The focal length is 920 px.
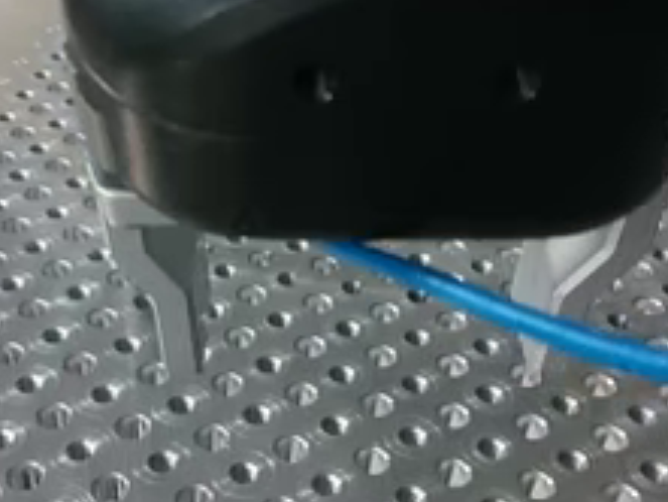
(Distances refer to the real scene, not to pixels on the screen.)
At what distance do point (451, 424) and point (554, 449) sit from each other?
0.026 metres

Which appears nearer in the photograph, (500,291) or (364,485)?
(364,485)

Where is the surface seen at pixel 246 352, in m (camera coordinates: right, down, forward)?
(-0.024, 0.028, 0.252)

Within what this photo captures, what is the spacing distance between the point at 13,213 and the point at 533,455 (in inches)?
7.11

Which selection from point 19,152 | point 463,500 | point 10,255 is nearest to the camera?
point 463,500

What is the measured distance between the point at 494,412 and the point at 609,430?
3.0 centimetres

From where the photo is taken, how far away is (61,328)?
0.832 ft

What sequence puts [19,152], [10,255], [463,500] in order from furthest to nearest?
1. [19,152]
2. [10,255]
3. [463,500]

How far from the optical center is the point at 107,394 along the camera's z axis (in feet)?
0.773

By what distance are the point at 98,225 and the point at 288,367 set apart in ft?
0.296

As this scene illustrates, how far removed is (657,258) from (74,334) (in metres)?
0.189

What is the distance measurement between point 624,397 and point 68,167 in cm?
20.0

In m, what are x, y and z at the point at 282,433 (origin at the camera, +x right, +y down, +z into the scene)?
(-0.013, 0.046, 0.228)

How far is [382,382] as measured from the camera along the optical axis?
0.247 meters

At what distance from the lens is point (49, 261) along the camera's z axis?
27.8 centimetres

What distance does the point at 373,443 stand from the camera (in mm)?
228

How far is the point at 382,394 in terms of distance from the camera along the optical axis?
0.243m

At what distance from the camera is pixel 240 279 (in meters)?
0.279

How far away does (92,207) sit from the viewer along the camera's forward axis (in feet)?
1.007

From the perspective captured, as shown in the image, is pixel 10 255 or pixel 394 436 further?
pixel 10 255

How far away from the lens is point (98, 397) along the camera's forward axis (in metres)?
0.234

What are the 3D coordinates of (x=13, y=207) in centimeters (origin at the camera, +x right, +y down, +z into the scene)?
(-10.6, -1.4, 30.1)
